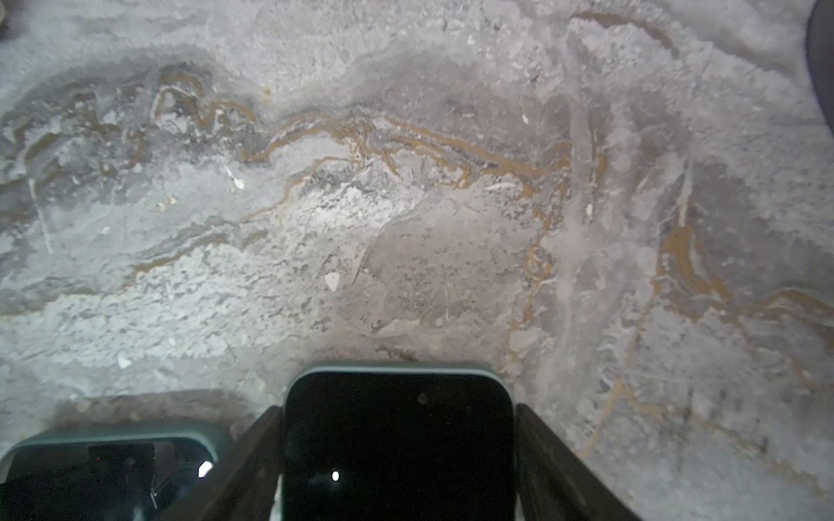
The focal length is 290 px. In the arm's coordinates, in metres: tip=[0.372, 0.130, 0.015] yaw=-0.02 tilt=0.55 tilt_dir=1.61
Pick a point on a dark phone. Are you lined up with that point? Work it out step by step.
Dark phone: at (398, 443)
Spot straight below the gripper: (393, 420)
Gap right in the image ≈ 0.002 m
Gap up in the image ≈ -0.004 m
Image right, in the arm's axes = (cos(yaw), sin(yaw)) = (cos(-0.02), sin(-0.02)) = (1.000, -0.020)
Image up, in the arm's axes = (-sin(yaw), cos(yaw)) = (0.020, 1.000)
Move = gap right * image right + gap up * image up = 0.002 * (1.000, -0.020) + (-0.004) * (0.020, 1.000) = (0.002, -0.004) m
Target = tip + move = (0.372, 0.130) + (0.002, -0.004) = (0.374, 0.126) m
Distance to move = sqrt(0.002^2 + (-0.004)^2) = 0.004 m
Lined up (within 0.02 m)? 0.004 < 0.02, so yes
